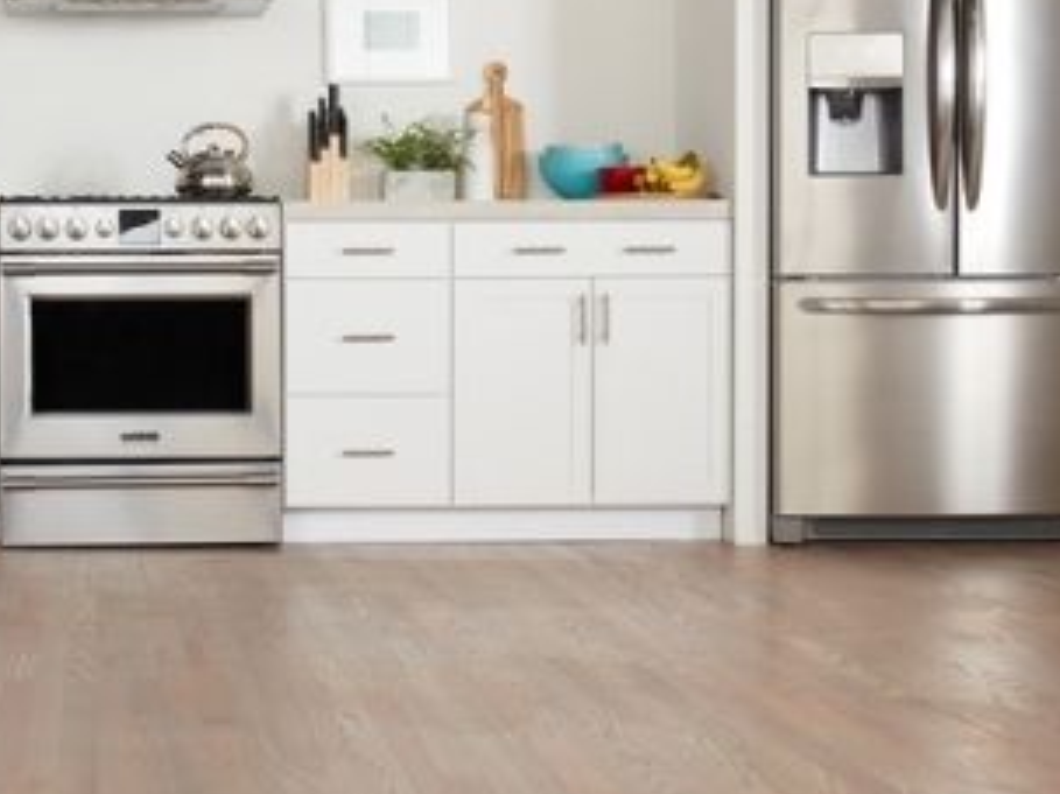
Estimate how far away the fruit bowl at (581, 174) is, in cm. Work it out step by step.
Opposite edges: (536, 159), (625, 158)
Real size ~ 25.3 cm
Apparent size = sqrt((625 - 536)**2 + (159 - 158)**2) = 89 px
Focal length ~ 2190 px
Distance = focal length * real size / apparent size = 2190 * 25.3 / 89 = 622.6 cm
